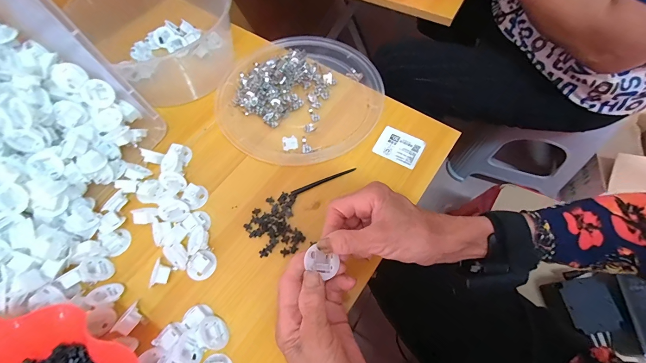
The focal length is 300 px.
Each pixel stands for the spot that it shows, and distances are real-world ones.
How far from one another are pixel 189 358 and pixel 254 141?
253mm

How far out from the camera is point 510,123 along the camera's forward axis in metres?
0.593

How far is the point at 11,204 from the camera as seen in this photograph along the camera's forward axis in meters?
0.315

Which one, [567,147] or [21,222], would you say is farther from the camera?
[567,147]

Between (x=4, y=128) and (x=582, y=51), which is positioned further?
(x=582, y=51)

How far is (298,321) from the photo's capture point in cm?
26.3

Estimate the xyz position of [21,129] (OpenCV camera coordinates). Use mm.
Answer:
(-318, -55, 320)

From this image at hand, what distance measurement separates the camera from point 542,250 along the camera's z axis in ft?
0.845

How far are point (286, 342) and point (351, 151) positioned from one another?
0.777 feet

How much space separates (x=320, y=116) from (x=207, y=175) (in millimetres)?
172

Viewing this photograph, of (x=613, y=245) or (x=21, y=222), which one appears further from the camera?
(x=21, y=222)

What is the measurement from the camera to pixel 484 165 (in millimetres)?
806

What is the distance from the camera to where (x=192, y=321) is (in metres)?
0.306

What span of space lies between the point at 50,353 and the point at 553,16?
27.63 inches

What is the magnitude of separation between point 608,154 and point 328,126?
2.381 ft

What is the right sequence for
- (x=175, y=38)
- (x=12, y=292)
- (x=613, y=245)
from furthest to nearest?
(x=175, y=38) → (x=12, y=292) → (x=613, y=245)

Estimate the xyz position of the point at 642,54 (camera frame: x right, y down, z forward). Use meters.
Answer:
(0.392, -0.156, 0.372)

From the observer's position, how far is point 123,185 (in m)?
0.363

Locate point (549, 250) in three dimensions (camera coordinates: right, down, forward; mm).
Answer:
(192, 58, 257)

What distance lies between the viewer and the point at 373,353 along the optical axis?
73.7 centimetres

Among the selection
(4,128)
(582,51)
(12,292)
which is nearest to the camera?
(12,292)

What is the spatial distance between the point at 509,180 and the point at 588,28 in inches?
18.64

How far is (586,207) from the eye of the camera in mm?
261
